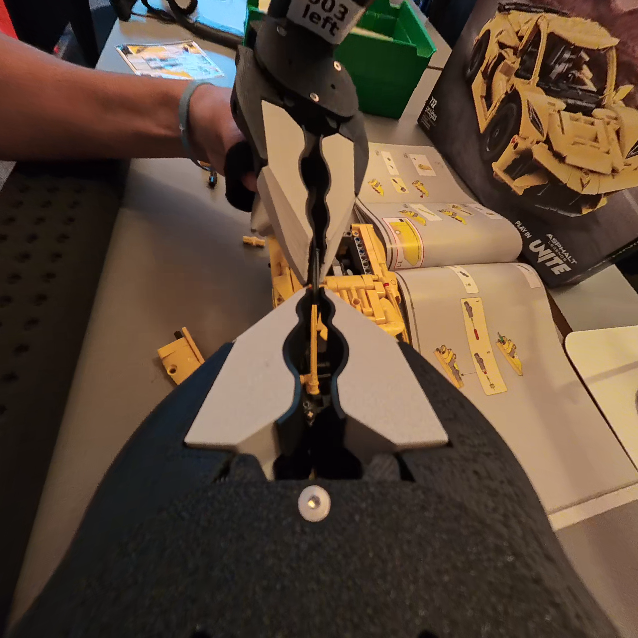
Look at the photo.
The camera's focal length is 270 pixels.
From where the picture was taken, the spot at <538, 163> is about 13.4 in away.
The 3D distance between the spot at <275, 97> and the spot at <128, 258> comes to 8.3 in.
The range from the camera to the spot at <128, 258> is 10.5 in.
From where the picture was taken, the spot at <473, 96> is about 15.6 in away.
